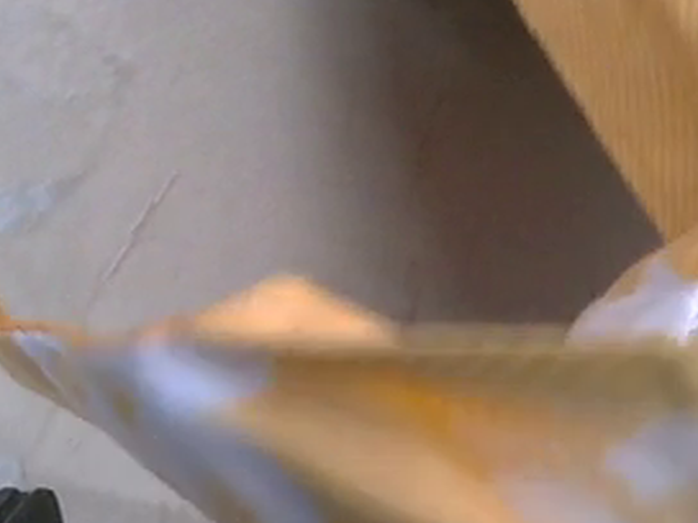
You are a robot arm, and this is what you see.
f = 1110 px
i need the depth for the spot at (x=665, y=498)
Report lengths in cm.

about 11.7 centimeters

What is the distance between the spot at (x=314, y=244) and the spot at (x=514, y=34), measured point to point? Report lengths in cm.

about 10.7 centimeters

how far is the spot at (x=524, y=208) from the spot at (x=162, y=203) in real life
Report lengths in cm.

about 12.9 centimeters

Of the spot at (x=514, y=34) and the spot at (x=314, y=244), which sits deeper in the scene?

the spot at (x=514, y=34)

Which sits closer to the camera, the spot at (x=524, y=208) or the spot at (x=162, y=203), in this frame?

the spot at (x=162, y=203)

